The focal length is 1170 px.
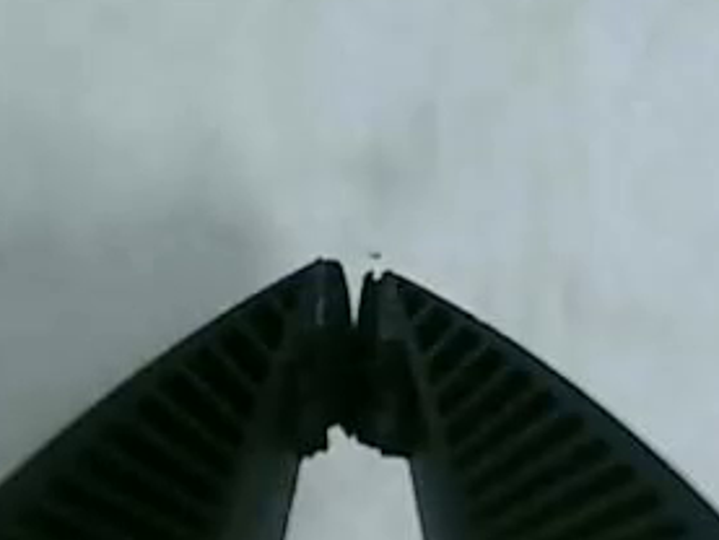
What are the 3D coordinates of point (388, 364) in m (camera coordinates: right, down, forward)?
(0.003, 0.010, 0.121)

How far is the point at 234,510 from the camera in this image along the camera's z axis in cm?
10.0

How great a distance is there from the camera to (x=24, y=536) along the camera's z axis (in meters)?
0.094

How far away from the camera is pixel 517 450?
10.2 centimetres

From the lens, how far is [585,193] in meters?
0.175

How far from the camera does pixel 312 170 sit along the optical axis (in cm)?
16.6

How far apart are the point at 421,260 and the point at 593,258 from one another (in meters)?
0.027

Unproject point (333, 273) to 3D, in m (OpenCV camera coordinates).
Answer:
(-0.003, 0.000, 0.132)

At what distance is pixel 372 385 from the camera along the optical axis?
4.87 inches

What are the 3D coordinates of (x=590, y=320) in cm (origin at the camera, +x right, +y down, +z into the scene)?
(3.5, 0.8, 17.8)

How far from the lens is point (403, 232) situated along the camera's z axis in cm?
17.0

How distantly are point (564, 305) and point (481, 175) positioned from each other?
2.4 cm

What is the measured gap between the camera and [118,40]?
159 mm

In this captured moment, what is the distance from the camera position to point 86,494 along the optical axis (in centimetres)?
9.9

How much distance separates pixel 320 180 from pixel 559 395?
6.9 centimetres
